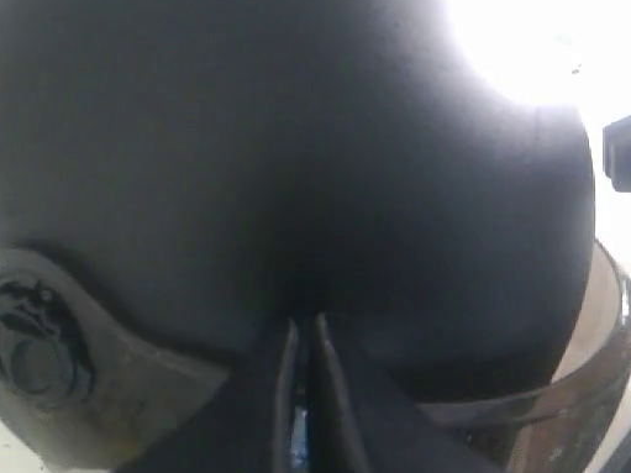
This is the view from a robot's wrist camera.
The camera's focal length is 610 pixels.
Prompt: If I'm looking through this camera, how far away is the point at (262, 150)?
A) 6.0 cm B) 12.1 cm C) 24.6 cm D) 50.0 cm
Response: B) 12.1 cm

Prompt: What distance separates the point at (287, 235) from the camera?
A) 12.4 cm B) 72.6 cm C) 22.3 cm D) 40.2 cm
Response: A) 12.4 cm

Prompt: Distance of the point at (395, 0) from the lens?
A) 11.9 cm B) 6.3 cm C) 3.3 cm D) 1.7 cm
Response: A) 11.9 cm

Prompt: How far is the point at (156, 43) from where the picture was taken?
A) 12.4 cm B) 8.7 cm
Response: A) 12.4 cm

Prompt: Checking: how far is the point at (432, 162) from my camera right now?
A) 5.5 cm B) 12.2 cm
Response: B) 12.2 cm

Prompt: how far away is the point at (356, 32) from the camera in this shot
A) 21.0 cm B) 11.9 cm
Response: B) 11.9 cm

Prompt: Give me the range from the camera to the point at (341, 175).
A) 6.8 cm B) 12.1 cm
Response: B) 12.1 cm

